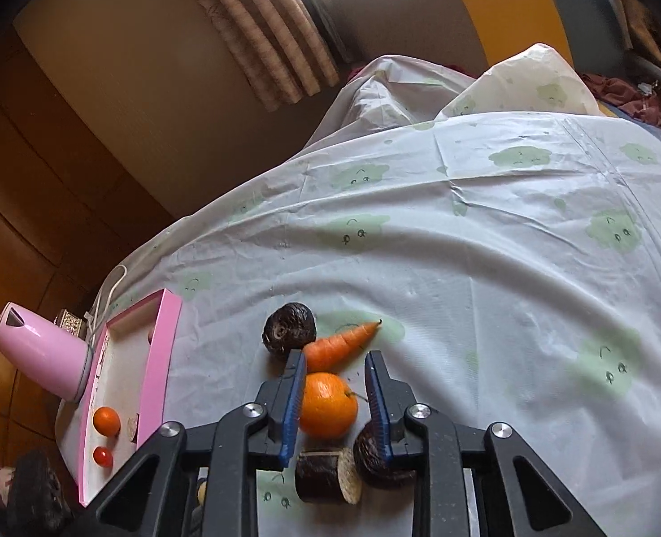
Given the point at <489, 89> and the point at <126, 195>, the farther one from the lens is the point at <126, 195>.
Looking through the camera, the point at <136, 272> is about 43.5 centimetres away.
Between the point at <513, 222> and the point at <267, 505>, the one lying at greater depth is the point at <513, 222>.
Judging by eye, the point at <220, 323> is 26.0 centimetres from the camera.
